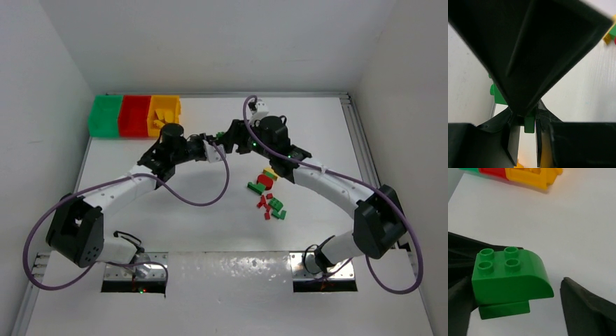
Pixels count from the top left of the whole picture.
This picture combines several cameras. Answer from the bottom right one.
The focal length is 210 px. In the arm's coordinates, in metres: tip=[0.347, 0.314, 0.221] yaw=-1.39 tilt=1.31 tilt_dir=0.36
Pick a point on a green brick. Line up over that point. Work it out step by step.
Green brick: at (509, 276)
Where the gripper would land: (517, 282)
Gap right in the picture ≈ 0.014 m, ignoring height (the point only appears left of the landing spot because of the viewpoint)
Gap up in the picture ≈ -0.005 m, ignoring height (the point only appears above the landing spot because of the viewpoint)
Picture right, in the arm's axes = (cos(yaw), sin(yaw)) = (cos(-1.39), sin(-1.39)) = (0.180, -0.984)
Picture up, in the arm's axes = (-sin(yaw), cos(yaw)) = (0.984, 0.180)
Move = gap right × picture right + gap up × picture up = 0.014 × (0.180, -0.984) + (-0.005) × (0.984, 0.180) = (-0.002, -0.015) m
Target = tip + move = (0.347, 0.314) + (-0.002, -0.015) = (0.345, 0.299) m
Length of the move = √((-0.002)² + (-0.015)²) = 0.015 m
Lined up before the move (within 0.02 m)? 0.015 < 0.02, so yes
